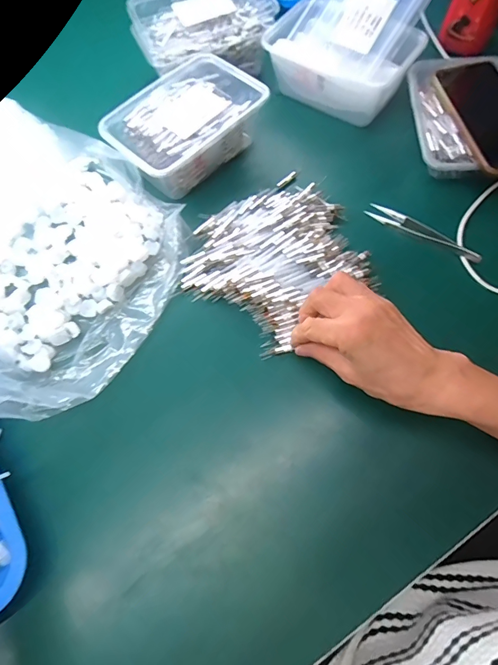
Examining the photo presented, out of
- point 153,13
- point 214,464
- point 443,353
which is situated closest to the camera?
point 443,353

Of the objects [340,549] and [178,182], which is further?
[178,182]

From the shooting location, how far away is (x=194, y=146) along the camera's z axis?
1.439 ft

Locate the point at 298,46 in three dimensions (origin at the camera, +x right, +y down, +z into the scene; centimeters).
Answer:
(6.3, -36.5, 51.8)

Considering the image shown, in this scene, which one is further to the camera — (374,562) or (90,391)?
(90,391)

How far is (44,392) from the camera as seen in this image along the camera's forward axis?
368 millimetres

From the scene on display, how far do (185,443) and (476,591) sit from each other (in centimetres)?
29.8

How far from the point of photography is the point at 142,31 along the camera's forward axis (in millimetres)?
513

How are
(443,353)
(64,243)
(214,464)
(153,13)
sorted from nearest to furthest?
(443,353) → (214,464) → (64,243) → (153,13)

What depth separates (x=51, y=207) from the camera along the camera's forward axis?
0.478 meters

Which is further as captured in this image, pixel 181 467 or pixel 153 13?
pixel 153 13

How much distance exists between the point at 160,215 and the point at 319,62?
0.292 metres

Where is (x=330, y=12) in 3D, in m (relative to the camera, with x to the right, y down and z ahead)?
(0.104, -0.405, 0.514)

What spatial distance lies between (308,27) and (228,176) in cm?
22.2

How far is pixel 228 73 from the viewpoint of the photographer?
0.479 m

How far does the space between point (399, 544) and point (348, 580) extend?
0.049 meters

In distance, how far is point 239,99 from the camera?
0.459m

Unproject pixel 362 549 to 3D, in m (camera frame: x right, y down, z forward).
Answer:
(0.091, 0.175, 0.328)

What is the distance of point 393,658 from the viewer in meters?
0.310

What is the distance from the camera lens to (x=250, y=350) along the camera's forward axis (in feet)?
1.284

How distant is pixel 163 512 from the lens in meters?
0.338

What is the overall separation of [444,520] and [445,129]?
0.407 meters

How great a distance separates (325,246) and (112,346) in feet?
0.773
